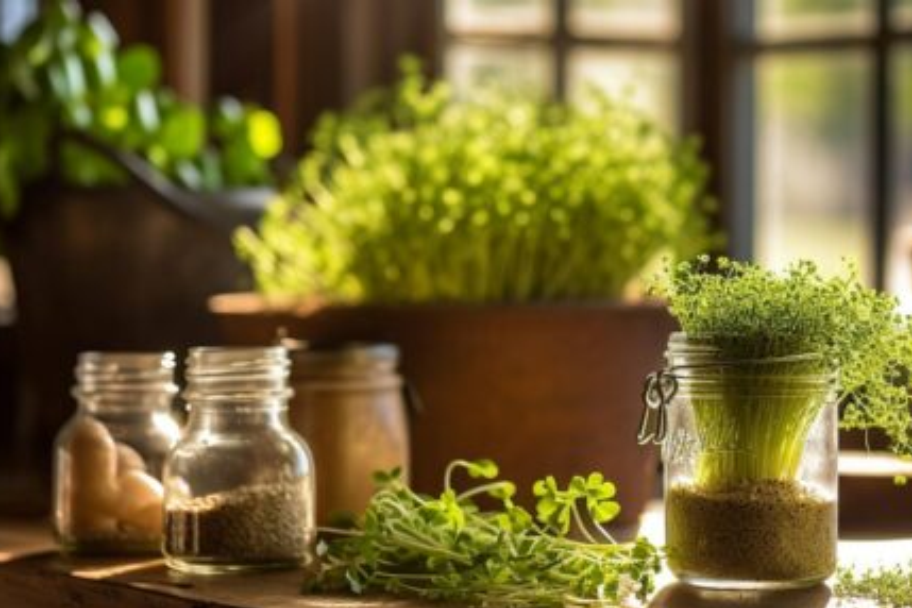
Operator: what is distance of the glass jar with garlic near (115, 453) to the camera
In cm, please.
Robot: 152.1
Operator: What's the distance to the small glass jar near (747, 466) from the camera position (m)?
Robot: 1.331
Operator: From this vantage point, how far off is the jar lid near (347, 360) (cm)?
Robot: 155.6
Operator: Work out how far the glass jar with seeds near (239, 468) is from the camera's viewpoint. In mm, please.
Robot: 1437
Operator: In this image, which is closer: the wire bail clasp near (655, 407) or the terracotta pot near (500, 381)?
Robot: wire bail clasp
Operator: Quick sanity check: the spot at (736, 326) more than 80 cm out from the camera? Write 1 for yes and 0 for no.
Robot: 1
